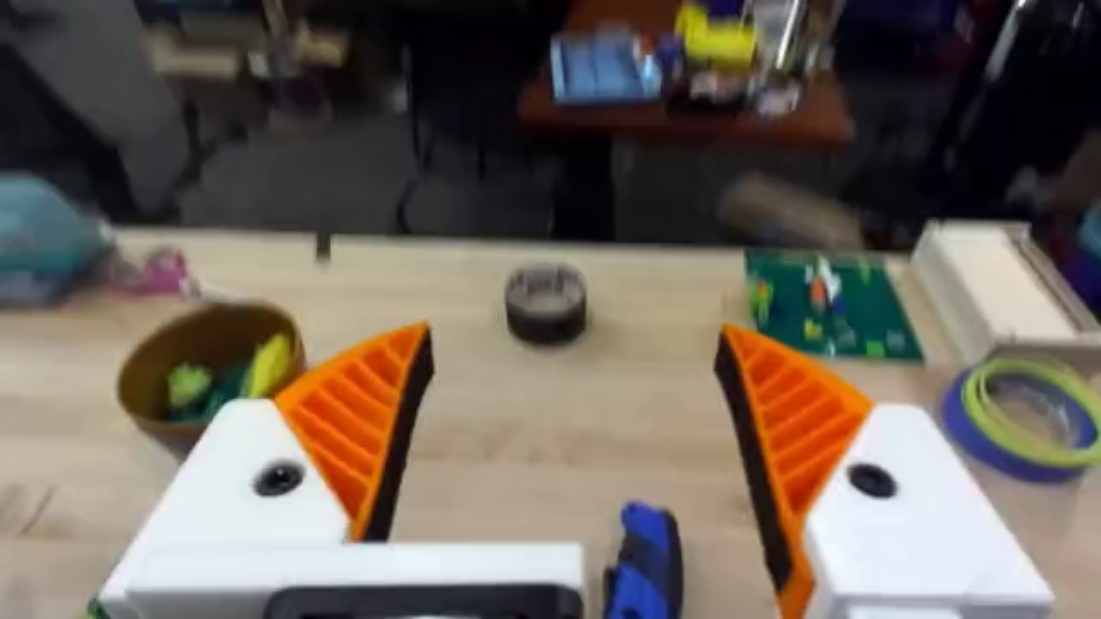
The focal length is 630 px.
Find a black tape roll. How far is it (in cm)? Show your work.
Pixel: (544, 291)
Edges: (506, 304), (585, 304)
Size in pixels = 585 - 506 = 79 px
True size ≈ 8.0 cm
Depth = focal length * true size / size in pixels = 630 * 8.0 / 79 = 63.8 cm
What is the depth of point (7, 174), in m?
1.43
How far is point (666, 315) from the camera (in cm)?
68.9
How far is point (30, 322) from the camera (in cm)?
68.6
